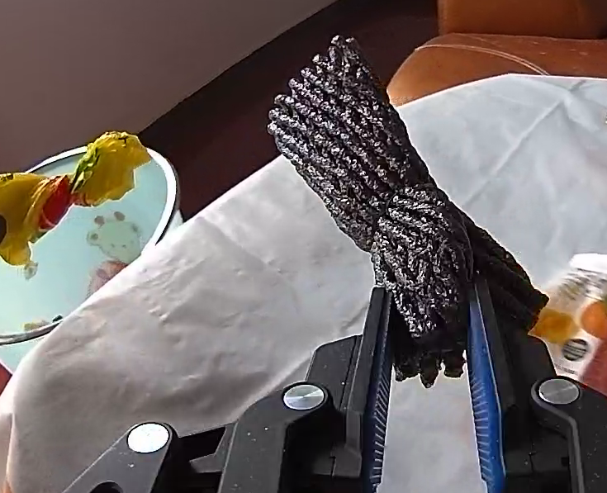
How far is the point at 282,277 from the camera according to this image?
0.857 ft

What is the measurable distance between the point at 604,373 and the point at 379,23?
2.426 meters

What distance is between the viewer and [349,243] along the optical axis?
0.893 ft

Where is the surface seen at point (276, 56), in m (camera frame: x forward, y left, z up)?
(2.073, 0.137, 0.797)

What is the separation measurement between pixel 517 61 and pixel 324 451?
38.83 inches

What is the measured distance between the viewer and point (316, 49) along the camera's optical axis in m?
2.273

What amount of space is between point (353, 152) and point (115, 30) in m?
1.499

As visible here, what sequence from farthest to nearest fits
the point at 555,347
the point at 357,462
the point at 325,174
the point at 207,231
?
the point at 207,231
the point at 555,347
the point at 325,174
the point at 357,462

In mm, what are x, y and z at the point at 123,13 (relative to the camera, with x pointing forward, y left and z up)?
(1389, 589, 677)

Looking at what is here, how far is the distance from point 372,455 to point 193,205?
142.9 cm

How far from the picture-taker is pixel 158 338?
0.777ft

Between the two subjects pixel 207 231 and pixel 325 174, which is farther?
pixel 207 231

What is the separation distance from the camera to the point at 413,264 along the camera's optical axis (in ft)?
0.387

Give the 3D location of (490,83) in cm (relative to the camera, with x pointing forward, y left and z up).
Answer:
(36.6, -14.5, 12.7)

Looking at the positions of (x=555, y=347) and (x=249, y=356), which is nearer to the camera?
(x=555, y=347)

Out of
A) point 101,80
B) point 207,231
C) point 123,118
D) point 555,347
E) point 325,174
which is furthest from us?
point 123,118

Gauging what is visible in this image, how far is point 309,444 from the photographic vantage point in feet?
0.250

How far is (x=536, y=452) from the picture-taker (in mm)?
67

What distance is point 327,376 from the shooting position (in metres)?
0.089

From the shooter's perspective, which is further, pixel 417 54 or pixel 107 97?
pixel 107 97

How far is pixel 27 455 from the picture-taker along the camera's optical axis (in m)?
0.183

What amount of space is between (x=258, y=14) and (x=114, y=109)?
0.797 meters

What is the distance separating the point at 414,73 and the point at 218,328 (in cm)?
81.9
